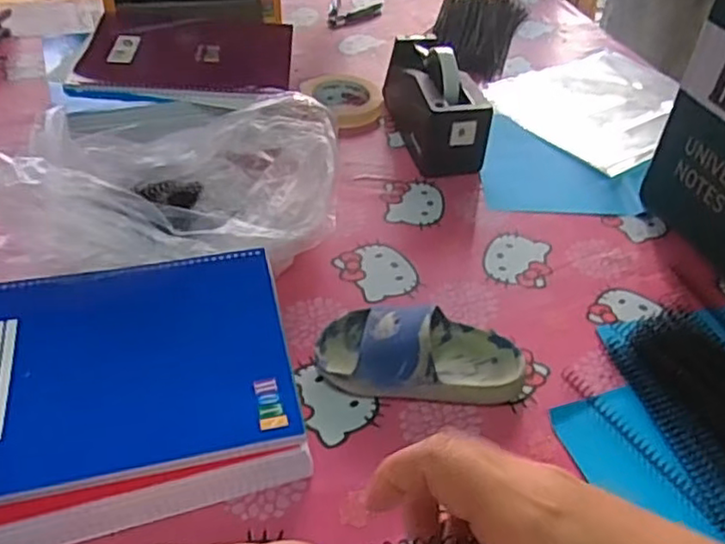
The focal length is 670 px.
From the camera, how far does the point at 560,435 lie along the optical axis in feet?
1.791

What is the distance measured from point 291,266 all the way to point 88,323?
202 mm

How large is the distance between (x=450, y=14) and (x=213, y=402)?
0.855 m

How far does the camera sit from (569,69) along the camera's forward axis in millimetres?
1086

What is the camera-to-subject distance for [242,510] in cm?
49.1

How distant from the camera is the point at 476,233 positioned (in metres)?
0.741

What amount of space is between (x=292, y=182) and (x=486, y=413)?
1.007ft

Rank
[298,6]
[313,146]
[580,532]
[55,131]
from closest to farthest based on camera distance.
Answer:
[580,532], [55,131], [313,146], [298,6]

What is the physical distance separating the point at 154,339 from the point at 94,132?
0.246 meters

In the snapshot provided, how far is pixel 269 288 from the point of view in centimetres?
58.1

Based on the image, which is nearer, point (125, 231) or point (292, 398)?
point (292, 398)

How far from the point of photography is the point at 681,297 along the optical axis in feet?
2.178

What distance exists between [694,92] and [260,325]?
1.662ft

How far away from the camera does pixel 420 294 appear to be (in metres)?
0.663

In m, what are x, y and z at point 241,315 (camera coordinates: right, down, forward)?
(-0.101, 0.037, 0.569)

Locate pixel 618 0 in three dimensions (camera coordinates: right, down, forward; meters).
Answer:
(0.851, -0.901, 2.162)

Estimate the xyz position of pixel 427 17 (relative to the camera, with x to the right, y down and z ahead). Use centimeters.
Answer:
(11.3, -43.6, 113.9)

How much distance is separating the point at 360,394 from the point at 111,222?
270 mm

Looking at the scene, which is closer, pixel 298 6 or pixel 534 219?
pixel 534 219

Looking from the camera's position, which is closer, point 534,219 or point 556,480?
point 556,480

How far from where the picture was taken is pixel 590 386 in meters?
0.578

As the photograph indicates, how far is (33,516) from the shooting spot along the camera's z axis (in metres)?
0.469

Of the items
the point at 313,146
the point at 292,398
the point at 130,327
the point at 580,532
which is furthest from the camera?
the point at 313,146
